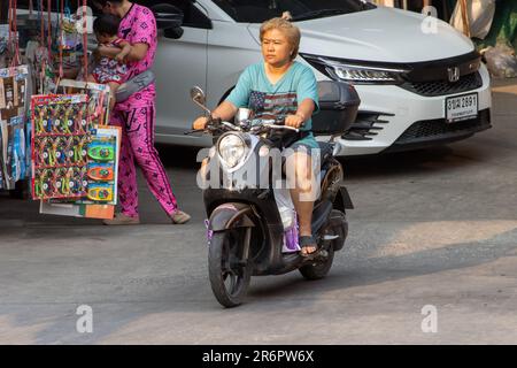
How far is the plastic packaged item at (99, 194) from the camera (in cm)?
1644.2
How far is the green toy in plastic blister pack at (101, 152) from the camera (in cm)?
1644.2
